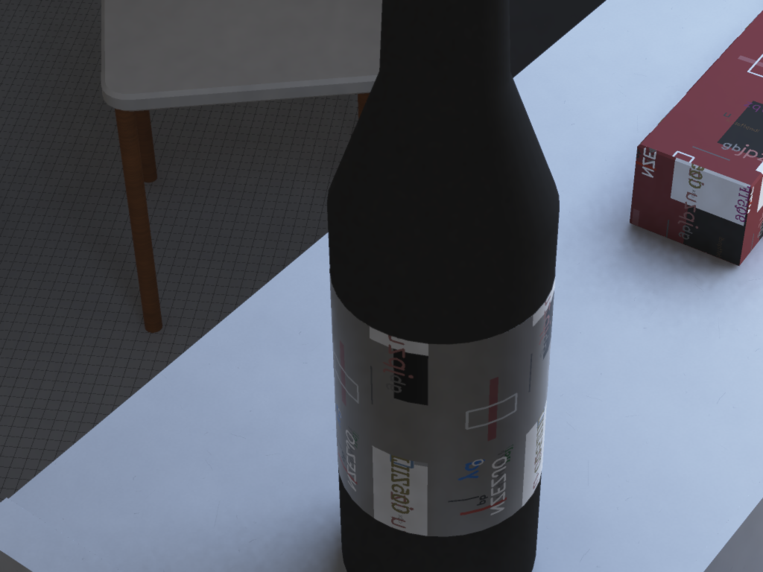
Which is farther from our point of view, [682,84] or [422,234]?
[682,84]

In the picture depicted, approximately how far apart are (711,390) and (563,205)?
10.7 centimetres

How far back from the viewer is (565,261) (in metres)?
0.658

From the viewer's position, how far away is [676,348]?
0.623m

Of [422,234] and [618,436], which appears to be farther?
[618,436]

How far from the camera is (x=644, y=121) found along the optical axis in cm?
72.0

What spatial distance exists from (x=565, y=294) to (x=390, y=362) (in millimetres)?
187

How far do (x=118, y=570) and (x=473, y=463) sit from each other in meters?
0.128

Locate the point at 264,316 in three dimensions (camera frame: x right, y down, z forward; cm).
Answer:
(-4.1, 1.1, 63.8)

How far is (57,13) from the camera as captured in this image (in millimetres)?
3523

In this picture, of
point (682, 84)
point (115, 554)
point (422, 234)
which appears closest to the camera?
point (422, 234)

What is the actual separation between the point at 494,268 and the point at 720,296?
21.7cm

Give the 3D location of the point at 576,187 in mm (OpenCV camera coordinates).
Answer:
(74, -38, 690)

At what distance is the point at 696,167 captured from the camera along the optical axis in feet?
2.095

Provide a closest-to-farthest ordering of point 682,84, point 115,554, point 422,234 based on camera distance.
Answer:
1. point 422,234
2. point 115,554
3. point 682,84

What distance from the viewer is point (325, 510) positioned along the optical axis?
571 mm

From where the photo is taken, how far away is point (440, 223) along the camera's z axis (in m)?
0.440

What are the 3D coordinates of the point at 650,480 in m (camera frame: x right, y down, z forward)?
(0.086, 0.062, 0.578)

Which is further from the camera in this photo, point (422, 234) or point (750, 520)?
point (750, 520)

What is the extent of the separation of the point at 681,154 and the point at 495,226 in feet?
0.714

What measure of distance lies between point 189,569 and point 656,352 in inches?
7.06

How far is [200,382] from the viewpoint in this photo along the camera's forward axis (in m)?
0.614

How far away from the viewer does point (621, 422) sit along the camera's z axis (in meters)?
0.598
